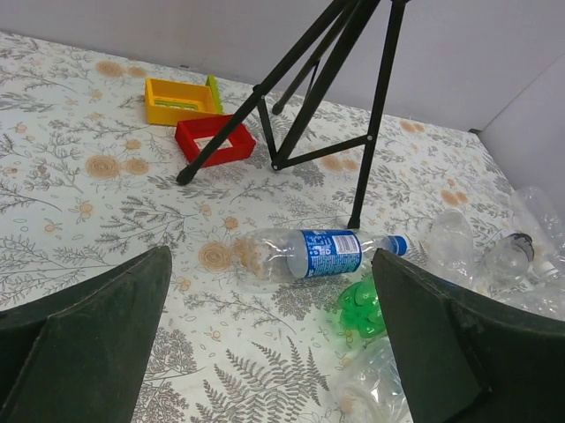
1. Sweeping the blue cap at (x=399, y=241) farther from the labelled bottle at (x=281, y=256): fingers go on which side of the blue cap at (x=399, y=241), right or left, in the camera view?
left
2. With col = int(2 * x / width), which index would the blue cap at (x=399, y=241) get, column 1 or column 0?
column 1
